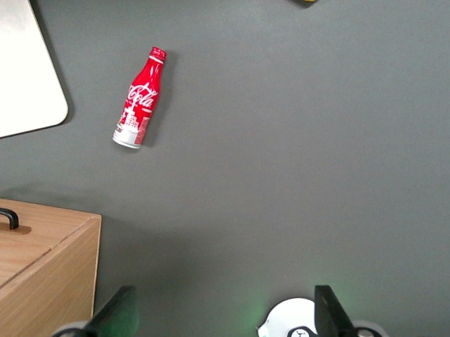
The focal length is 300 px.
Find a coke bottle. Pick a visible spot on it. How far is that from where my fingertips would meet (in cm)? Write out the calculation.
Where the fingertips would meet: pixel (222, 291), depth ≈ 15.5 cm
Coke bottle: pixel (141, 101), depth ≈ 54.7 cm
Ahead = object depth - fingertip depth = 54.7 - 15.5 = 39.2 cm
Right of the fingertips ≈ -17.3 cm
Down from the fingertips ≈ -21.1 cm
Straight-line distance = √(ahead² + right² + down²) = √(39.2² + (-17.3)² + (-21.1)²) = 47.8 cm
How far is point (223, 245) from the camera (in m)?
0.680
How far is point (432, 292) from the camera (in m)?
0.747
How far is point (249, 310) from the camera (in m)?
0.726
